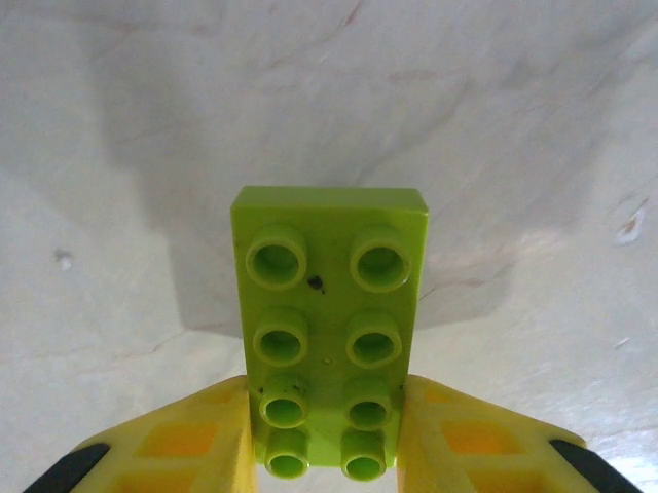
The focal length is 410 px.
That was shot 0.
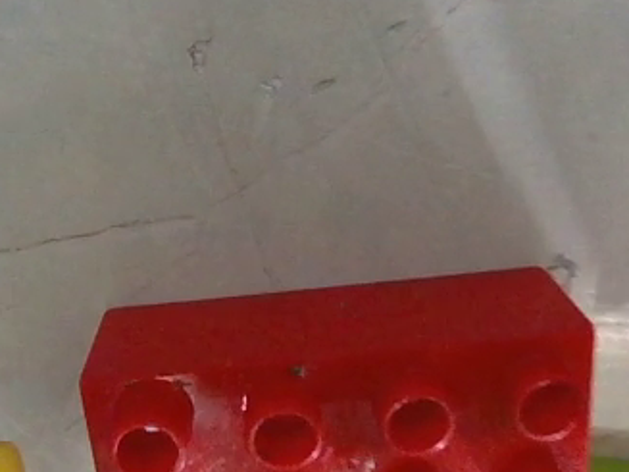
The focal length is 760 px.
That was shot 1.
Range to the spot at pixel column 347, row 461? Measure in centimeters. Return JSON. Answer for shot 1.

{"value_cm": 9.7}

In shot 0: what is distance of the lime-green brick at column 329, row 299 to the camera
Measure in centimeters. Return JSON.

{"value_cm": 7.5}

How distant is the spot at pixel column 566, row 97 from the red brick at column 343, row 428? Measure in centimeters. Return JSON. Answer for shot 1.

{"value_cm": 5.3}

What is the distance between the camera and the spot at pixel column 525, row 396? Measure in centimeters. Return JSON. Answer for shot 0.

{"value_cm": 11.7}

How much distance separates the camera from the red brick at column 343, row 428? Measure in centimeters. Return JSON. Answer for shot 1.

{"value_cm": 9.6}

